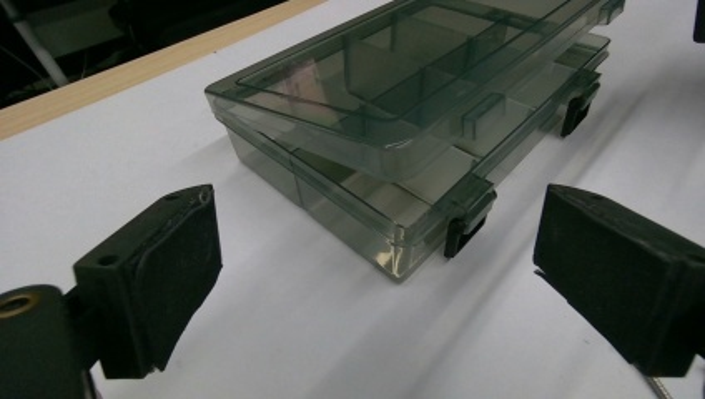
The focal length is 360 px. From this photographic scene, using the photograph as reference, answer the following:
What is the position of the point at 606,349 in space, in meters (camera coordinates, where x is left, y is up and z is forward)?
(-0.095, -0.056, 0.132)

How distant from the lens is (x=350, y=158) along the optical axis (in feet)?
0.401

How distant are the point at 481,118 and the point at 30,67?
1.760 metres

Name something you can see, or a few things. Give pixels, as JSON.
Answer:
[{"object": "box", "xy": [399, 107]}]

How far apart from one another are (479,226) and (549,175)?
63 millimetres

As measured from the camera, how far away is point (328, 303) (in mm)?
151

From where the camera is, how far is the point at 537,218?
0.176 metres

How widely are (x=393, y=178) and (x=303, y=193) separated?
0.073 m

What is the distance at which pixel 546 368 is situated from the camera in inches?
5.08

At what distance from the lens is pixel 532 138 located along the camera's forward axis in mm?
197

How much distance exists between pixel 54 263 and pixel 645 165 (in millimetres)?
311

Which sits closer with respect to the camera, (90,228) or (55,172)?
(90,228)

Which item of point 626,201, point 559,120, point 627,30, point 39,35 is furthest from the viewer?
point 39,35

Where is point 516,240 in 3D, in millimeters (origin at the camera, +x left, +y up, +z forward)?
(-77, -19, 168)

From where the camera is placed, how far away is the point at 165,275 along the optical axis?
2.78 inches

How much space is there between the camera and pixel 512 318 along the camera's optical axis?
0.142 metres

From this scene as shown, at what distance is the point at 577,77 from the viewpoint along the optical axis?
0.191 metres

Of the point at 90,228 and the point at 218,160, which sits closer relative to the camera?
the point at 90,228
